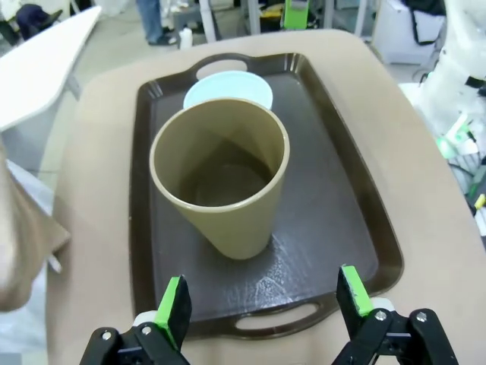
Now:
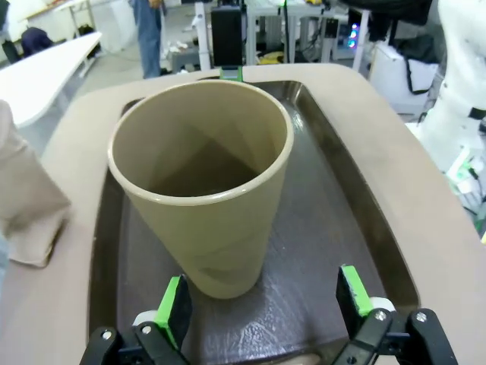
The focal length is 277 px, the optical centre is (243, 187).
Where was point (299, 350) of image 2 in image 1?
[303, 299]
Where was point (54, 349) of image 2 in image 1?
[102, 315]
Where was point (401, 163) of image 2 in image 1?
[396, 131]
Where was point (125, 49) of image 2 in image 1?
[124, 11]
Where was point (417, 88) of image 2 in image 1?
[423, 39]
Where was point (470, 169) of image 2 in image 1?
[468, 133]
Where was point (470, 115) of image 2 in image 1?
[467, 83]
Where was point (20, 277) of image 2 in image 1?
[64, 257]
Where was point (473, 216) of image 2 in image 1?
[470, 178]
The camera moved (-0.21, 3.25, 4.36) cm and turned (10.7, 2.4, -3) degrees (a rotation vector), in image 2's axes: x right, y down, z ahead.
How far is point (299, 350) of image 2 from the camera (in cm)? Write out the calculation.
Match in image 1: (303, 299)
Lens distortion: too large to triangulate
Depth: about 19.6 cm
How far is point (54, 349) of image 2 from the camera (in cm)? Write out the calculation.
Match in image 1: (102, 315)
Lens distortion: too large to triangulate
Depth: about 18.6 cm
